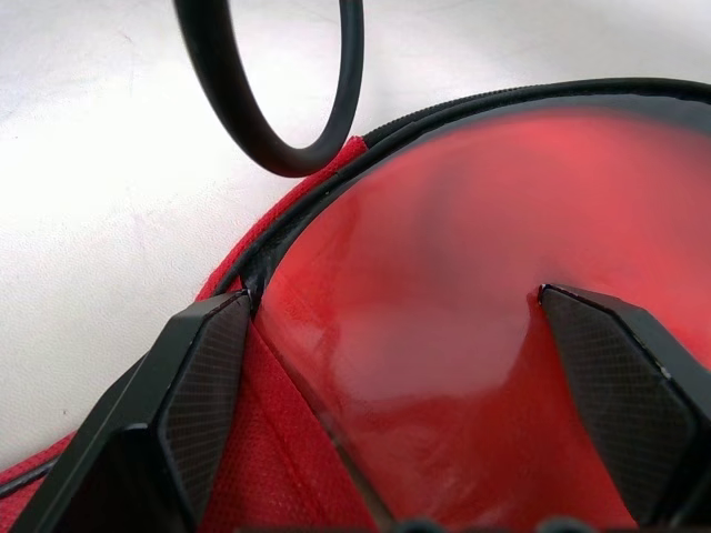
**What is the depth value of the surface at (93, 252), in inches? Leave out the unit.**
4

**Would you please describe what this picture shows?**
A gripper's two dark fingers are positioned over a red fabric item with black edging and a shiny, see-through panel, lying on a white surface, with a black loop hanging into view at the top.

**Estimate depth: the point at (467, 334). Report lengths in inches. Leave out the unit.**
4

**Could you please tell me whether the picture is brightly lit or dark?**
The picture is brightly lit.

